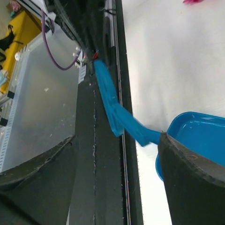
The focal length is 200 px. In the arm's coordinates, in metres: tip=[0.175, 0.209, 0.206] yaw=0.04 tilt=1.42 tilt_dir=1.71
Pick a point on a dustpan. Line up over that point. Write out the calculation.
Dustpan: pixel (211, 141)
Going straight down, the gripper lands at: (196, 178)
Offset right in the picture ≈ 0.033 m
Offset up in the picture ≈ 0.049 m
Picture right, in the arm's axes = (cos(yaw), sin(yaw)) = (cos(0.04), sin(0.04)) = (0.999, 0.040)
Picture up, in the arm's axes = (-sin(yaw), cos(yaw)) = (-0.040, 0.999)
Move = offset right * picture right + offset up * picture up = 0.033 * (0.999, 0.040) + 0.049 * (-0.040, 0.999) = (0.031, 0.050) m
Target = tip + move = (0.175, 0.209) + (0.031, 0.050) = (0.206, 0.259) m
Length of the move = sqrt(0.031^2 + 0.050^2) = 0.059 m
Lined up already (within 0.02 m)? 0.059 >= 0.02, so no
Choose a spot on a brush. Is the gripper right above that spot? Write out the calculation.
Brush: pixel (109, 96)
Going straight down, the gripper lands at: (196, 178)
Offset right in the picture ≈ -0.044 m
Offset up in the picture ≈ 0.077 m
Picture right, in the arm's axes = (cos(yaw), sin(yaw)) = (cos(0.04), sin(0.04)) = (0.999, 0.040)
Picture up, in the arm's axes = (-sin(yaw), cos(yaw)) = (-0.040, 0.999)
Move = offset right * picture right + offset up * picture up = -0.044 * (0.999, 0.040) + 0.077 * (-0.040, 0.999) = (-0.047, 0.075) m
Target = tip + move = (0.175, 0.209) + (-0.047, 0.075) = (0.128, 0.284) m
Length of the move = sqrt((-0.047)^2 + 0.075^2) = 0.089 m
Lined up (within 0.02 m)? 0.089 >= 0.02, so no
